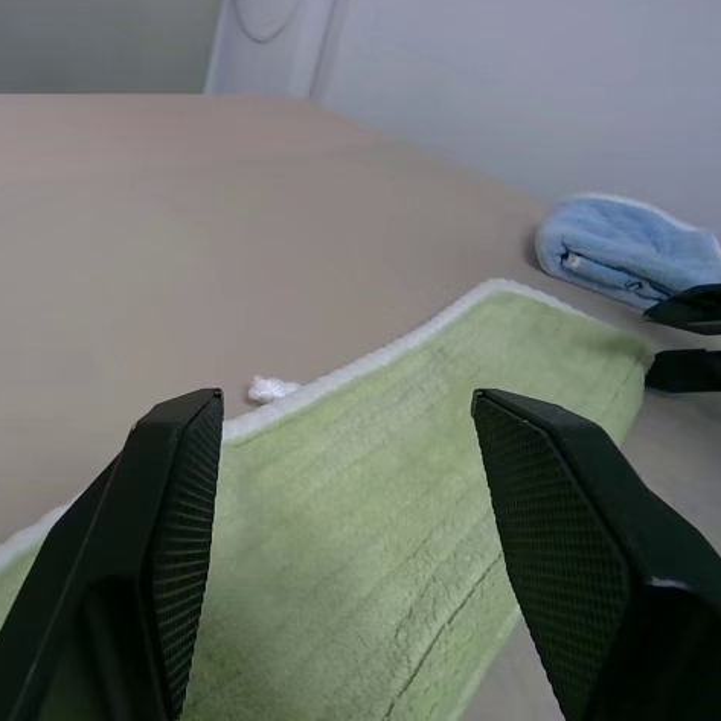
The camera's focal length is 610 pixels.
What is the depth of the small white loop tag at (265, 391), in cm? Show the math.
Physical size ≈ 1.7 cm
Edges: (247, 389), (287, 395)
Apparent size = sqrt((287 - 247)^2 + (395 - 389)^2) = 40 px
Depth = focal length * physical size / apparent size = 610 * 1.7 / 40 = 25.9 cm
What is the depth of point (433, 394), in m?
0.282
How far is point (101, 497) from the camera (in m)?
0.069
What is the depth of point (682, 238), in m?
0.457
